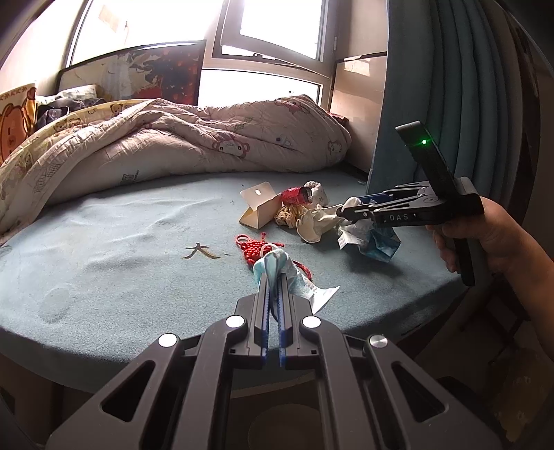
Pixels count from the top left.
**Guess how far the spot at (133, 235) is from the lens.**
10.2 inches

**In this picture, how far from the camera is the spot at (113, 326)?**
5.2 inches

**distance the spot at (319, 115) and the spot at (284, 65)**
17.4 inches

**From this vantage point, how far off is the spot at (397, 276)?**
9.7 inches

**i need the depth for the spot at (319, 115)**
23.5 inches

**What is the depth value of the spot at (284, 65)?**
30.1 inches

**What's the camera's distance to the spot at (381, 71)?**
21.4 inches

